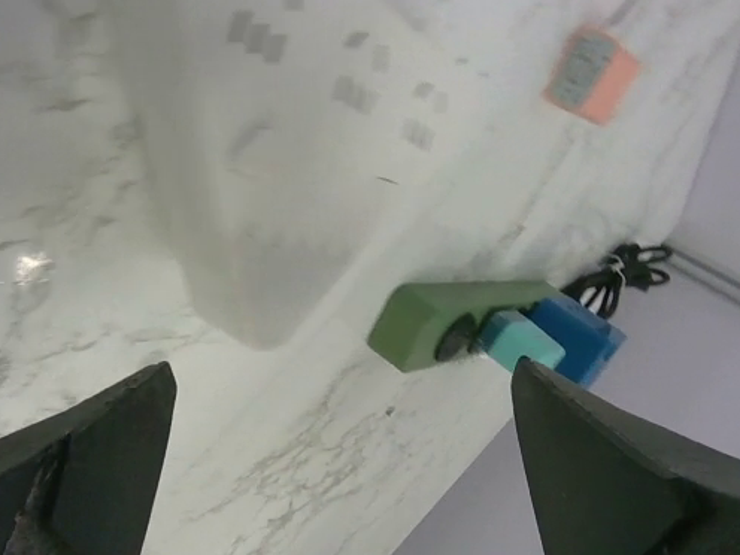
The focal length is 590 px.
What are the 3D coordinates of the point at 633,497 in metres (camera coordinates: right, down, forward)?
(0.039, 0.032, 0.086)

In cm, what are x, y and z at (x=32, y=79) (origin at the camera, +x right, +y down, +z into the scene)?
(-8.6, -5.0, 14.7)

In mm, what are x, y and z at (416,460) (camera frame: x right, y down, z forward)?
(46, 180, 569)

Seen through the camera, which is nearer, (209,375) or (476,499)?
(209,375)

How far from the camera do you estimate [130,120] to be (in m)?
0.172

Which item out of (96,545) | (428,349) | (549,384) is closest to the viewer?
(96,545)

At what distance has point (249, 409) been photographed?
0.303 metres

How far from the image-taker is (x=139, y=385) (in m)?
0.123

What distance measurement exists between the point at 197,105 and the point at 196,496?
23.7 centimetres

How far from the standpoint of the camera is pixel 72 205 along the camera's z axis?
6.77 inches

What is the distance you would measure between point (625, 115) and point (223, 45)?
394 millimetres

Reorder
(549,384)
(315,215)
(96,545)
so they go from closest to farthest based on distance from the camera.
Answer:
(96,545) < (549,384) < (315,215)

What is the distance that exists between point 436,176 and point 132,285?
0.168 metres

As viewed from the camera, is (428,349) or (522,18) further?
(428,349)

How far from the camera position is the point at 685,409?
78.3 centimetres

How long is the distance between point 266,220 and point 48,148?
0.063 meters

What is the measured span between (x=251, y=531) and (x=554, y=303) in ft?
0.906

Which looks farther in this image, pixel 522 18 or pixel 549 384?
pixel 522 18

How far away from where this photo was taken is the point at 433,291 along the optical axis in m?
0.362

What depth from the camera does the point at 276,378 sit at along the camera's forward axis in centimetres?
30.5

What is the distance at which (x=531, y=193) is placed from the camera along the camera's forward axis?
0.411 m

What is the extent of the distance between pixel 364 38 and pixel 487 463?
28.87 inches

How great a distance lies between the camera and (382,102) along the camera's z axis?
19.7cm
